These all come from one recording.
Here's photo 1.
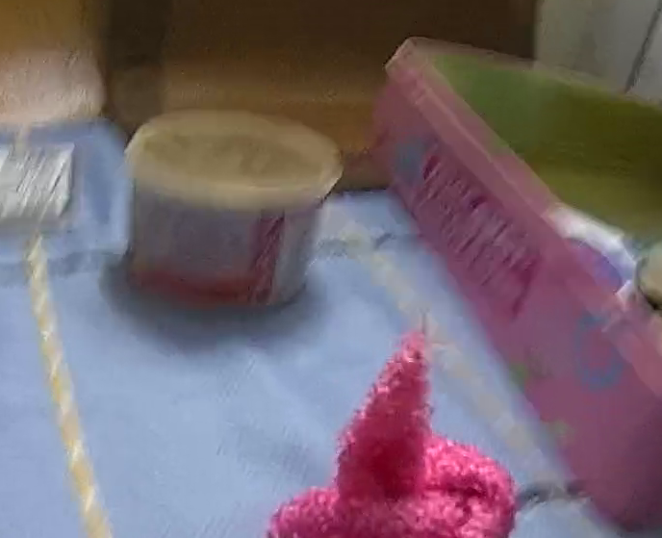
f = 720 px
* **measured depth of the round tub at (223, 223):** 26cm
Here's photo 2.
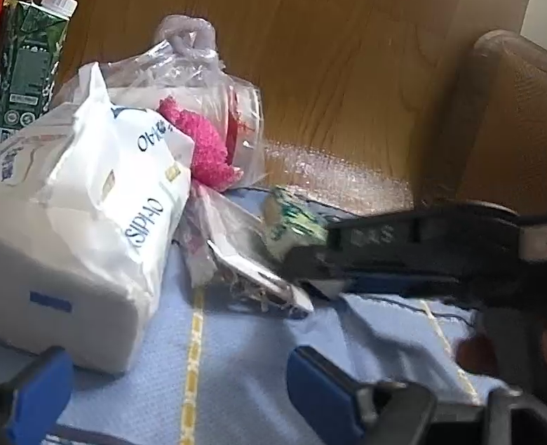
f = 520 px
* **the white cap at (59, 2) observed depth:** 35cm
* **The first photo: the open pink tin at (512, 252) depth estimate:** 29cm
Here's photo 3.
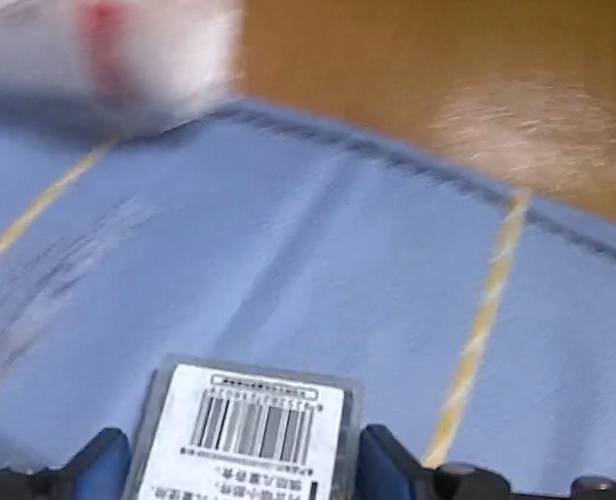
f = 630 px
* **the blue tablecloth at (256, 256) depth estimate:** 22cm
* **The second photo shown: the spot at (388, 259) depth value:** 21cm
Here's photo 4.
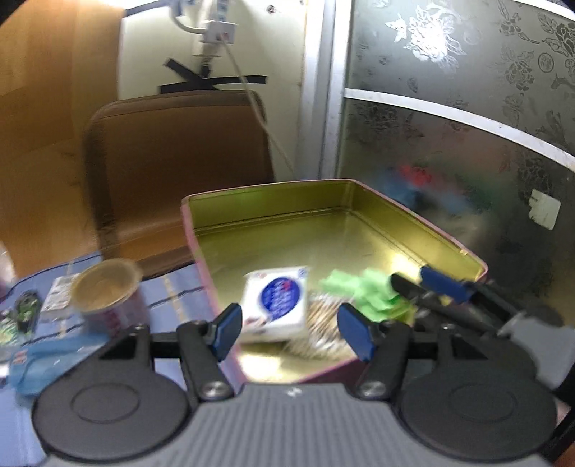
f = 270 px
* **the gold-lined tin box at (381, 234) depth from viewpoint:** 43cm
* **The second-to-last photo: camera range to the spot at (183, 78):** 23cm
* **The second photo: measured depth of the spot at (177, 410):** 18cm
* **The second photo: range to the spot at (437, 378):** 27cm
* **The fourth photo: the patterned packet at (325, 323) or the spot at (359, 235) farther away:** the spot at (359, 235)
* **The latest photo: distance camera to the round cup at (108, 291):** 21cm
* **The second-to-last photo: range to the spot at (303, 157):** 26cm
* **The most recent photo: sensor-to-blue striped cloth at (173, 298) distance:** 29cm
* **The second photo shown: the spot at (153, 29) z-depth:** 47cm
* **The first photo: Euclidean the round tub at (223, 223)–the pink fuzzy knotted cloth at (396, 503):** 15cm
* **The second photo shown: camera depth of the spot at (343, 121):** 53cm
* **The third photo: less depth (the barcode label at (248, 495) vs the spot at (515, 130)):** the barcode label at (248, 495)
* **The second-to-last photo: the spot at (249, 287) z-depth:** 21cm
